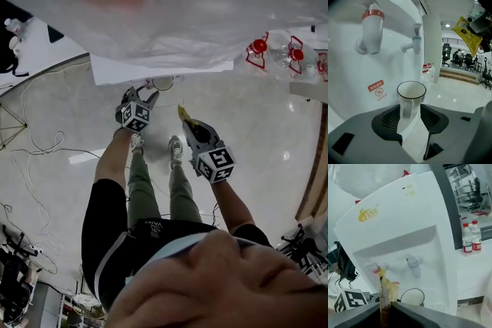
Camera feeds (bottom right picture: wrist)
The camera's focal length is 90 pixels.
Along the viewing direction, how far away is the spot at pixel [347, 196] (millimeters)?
851 millimeters.
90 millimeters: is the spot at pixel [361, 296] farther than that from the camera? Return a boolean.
True
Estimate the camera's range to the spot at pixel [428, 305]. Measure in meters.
0.318 meters.
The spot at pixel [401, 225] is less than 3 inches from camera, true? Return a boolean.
False
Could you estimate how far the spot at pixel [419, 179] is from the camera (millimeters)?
161 millimeters.
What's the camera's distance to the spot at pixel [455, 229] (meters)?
0.746 meters.
